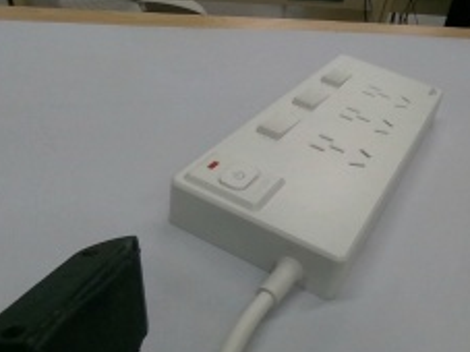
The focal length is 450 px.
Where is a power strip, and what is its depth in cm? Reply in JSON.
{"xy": [280, 195], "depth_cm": 20.5}
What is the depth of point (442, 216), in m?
0.259
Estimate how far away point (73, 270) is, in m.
0.077
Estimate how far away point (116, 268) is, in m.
0.080
